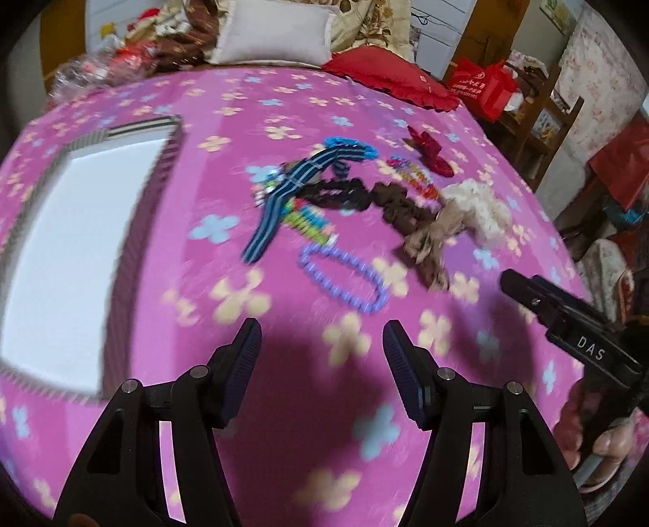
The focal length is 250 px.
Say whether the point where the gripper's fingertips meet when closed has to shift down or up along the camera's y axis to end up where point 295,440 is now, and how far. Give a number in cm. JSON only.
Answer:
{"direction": "down", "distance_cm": 8.4}

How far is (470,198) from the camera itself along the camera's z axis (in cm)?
26.8

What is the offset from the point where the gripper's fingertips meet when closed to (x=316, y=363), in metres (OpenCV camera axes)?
(-0.003, 0.037, 0.041)

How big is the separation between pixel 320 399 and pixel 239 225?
16.4cm

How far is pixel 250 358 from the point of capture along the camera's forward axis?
0.315 feet

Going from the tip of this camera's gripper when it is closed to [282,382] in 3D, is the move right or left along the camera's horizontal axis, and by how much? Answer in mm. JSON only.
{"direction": "left", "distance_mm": 26}

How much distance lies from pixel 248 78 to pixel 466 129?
1.899 feet

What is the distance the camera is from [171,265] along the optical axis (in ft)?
0.610

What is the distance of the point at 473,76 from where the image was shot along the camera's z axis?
2.600 ft

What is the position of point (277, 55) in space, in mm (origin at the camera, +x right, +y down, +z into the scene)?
(-143, -691, 598)

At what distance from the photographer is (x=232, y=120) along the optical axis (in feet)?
1.046

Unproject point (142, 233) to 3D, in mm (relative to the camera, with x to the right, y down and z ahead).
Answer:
(-159, -28, 181)

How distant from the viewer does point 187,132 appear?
11.33 inches

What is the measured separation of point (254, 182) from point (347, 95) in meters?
0.371

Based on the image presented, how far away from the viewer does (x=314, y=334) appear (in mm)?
183

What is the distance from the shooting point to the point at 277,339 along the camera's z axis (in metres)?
0.175

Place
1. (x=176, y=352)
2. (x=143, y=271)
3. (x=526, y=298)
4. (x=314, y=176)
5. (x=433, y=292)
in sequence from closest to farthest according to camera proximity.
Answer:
(x=526, y=298) < (x=176, y=352) < (x=143, y=271) < (x=433, y=292) < (x=314, y=176)

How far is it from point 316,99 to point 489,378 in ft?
1.691

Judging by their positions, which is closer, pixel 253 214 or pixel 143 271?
pixel 143 271

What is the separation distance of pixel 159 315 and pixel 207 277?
0.051 meters

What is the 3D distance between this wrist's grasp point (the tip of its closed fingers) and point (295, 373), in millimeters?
57

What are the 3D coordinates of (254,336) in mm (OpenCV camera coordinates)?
(-29, 31, 105)

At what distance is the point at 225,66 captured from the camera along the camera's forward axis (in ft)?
1.900

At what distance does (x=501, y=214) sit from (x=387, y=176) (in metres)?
0.173

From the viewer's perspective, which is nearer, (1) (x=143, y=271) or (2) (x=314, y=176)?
(1) (x=143, y=271)

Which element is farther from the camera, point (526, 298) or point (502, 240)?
point (502, 240)

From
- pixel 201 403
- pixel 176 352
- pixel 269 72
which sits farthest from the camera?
pixel 269 72
